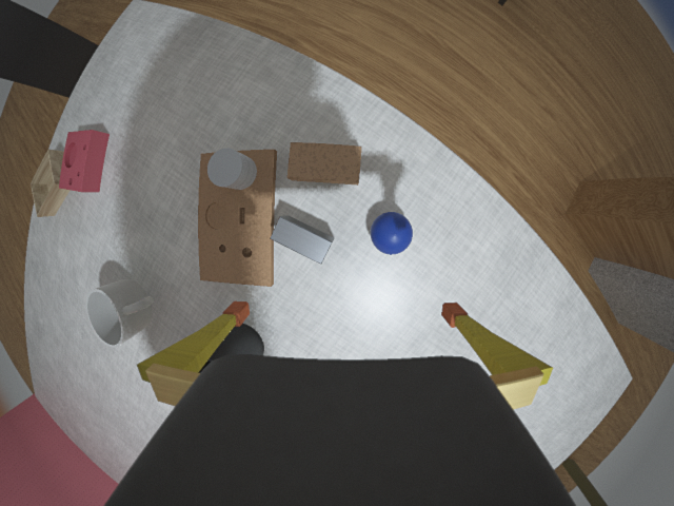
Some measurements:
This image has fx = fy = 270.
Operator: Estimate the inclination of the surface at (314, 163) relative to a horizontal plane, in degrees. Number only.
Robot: 0
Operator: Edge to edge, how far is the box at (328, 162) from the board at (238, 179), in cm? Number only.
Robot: 2
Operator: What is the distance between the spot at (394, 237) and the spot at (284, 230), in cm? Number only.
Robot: 9
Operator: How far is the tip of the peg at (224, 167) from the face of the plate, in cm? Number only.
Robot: 4
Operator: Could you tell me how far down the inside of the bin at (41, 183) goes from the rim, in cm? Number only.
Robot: 4
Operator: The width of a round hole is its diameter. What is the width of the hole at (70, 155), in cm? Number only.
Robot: 4
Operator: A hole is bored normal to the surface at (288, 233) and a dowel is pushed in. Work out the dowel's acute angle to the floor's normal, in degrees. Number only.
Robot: 0
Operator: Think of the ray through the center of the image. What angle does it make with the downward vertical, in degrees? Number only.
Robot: 9
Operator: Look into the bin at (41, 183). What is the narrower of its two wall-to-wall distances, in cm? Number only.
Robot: 6
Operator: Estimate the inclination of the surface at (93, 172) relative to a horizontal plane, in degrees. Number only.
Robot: 90
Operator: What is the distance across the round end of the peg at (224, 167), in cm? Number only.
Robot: 3
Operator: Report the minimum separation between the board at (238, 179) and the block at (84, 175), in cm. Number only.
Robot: 18
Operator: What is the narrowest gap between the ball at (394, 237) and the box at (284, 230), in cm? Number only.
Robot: 3
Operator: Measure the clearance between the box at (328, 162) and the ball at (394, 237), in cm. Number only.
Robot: 3
